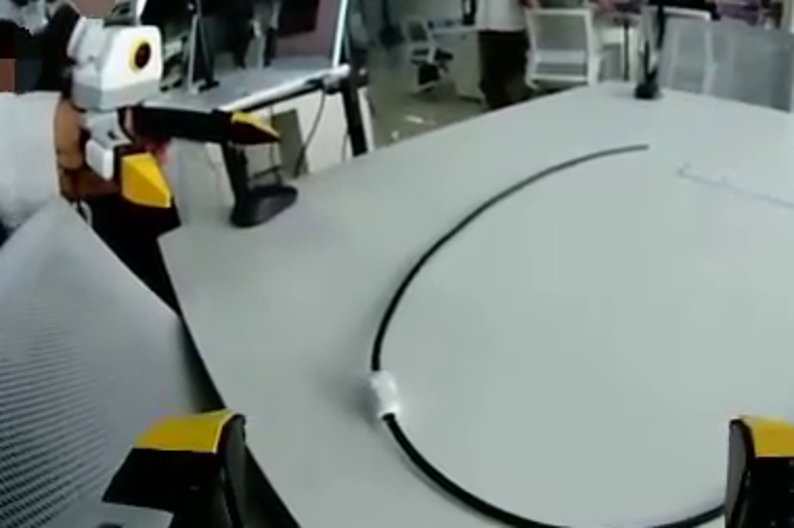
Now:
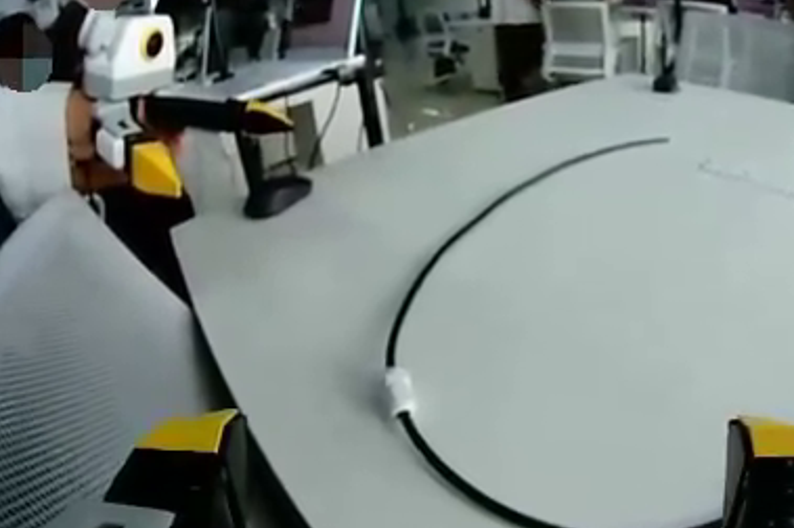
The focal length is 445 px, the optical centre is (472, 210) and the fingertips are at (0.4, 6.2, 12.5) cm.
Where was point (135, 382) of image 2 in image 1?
[127, 388]
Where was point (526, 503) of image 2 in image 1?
[510, 502]
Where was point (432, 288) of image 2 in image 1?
[416, 294]
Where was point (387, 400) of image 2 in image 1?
[373, 403]
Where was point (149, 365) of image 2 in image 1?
[140, 371]
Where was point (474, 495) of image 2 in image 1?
[460, 494]
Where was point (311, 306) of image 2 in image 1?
[297, 313]
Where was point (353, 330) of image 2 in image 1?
[338, 335]
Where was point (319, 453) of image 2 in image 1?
[308, 456]
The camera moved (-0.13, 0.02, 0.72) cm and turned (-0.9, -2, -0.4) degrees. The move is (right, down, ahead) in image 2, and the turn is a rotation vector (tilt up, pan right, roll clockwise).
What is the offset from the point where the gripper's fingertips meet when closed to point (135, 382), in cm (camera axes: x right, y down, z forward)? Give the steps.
Same point in image 1: (127, 388)
Lens distortion: too large to triangulate
Estimated depth ≈ 20.3 cm
Right of the camera ≈ -21.1 cm
Down from the camera ≈ 10.8 cm
Offset = (right, down, depth) − fingertips = (-21.1, 10.8, 20.3) − (0.4, 6.2, 12.5) = (-21.5, 4.6, 7.8) cm
Between the fingers? no
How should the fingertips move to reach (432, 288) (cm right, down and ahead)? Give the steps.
Same point in image 1: (416, 294)
Lens distortion: small
Without the rotation = (416, 294) rotated by (0.9, 2, 0.4) degrees = (431, 286)
Shift in y = 286 − 288 = -2 px, too small to triangulate
Estimated depth ≈ 35.8 cm
Right of the camera = (x − centre x) × depth ÷ focal length = (432 − 472) × 35.8 ÷ 445 = -3.2 cm
Down from the camera = (y − centre y) × depth ÷ focal length = (288 − 210) × 35.8 ÷ 445 = 6.3 cm
Offset = (right, down, depth) − fingertips = (-3.2, 6.3, 35.8) − (0.4, 6.2, 12.5) = (-3.6, 0.1, 23.3) cm
Between the fingers? no
